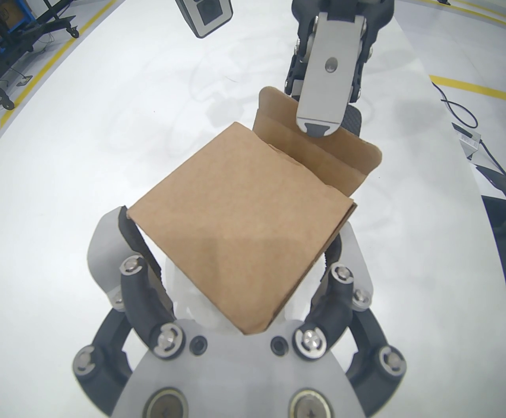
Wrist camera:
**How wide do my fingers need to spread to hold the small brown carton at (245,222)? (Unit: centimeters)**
Best guess: 9.9 cm.

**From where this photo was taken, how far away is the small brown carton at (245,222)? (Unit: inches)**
Approximately 3.5 in.

